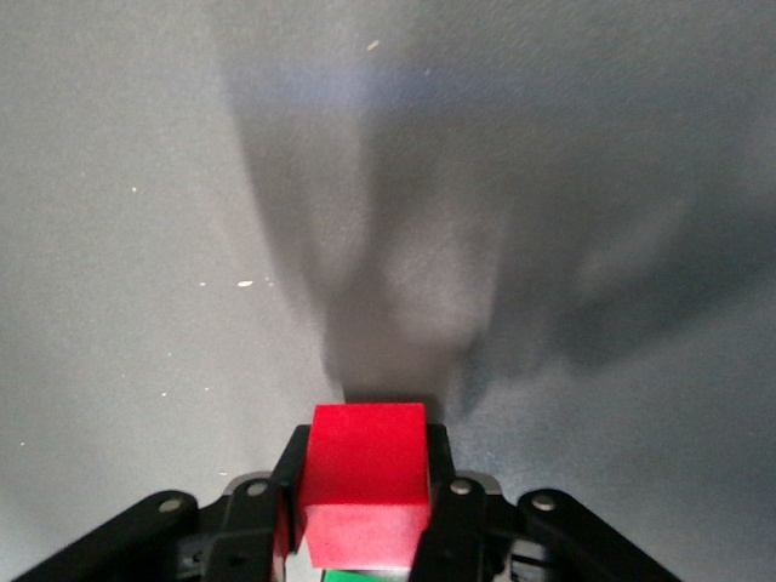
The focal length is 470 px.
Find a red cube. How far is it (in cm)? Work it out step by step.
Pixel: (365, 466)
Endpoints: (298, 487), (429, 487)
Size in pixels = 429 - 298 = 131 px
Physical size ≈ 3.4 cm
Distance = focal length * physical size / size in pixels = 470 * 3.4 / 131 = 12.2 cm
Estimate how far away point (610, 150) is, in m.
0.101
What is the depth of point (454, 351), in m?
0.142
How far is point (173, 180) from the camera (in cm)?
12.5
